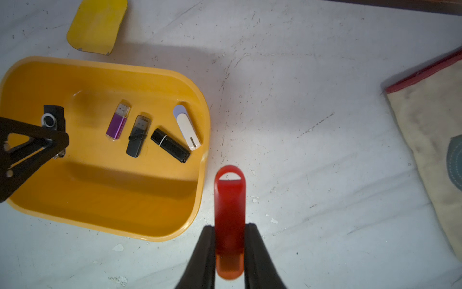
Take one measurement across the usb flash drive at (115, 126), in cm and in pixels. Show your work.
Real size ≈ 4.9 cm
Edge pixels: (110, 139), (125, 105)
Size in the image = √((125 - 110)² + (139 - 105)²) = 37 px
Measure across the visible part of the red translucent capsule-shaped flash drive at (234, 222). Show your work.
Real size ≈ 1.5 cm
Edge pixels: (214, 222), (245, 222)
Size in the image = 245 - 214 = 31 px
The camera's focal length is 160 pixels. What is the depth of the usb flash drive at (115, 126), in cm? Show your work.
Distance from the camera = focal length × real size / size in the image = 160 × 4.9 / 37 = 21.2 cm
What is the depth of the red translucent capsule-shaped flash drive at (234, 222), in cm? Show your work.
Distance from the camera = focal length × real size / size in the image = 160 × 1.5 / 31 = 7.7 cm
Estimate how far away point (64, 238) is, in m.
0.254
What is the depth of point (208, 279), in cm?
5.8
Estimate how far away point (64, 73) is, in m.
0.200
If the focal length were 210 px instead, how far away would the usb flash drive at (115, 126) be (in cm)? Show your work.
Distance from the camera = focal length × real size / size in the image = 210 × 4.9 / 37 = 27.8 cm
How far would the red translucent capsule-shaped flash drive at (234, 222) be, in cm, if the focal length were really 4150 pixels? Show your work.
Distance from the camera = focal length × real size / size in the image = 4150 × 1.5 / 31 = 200.8 cm
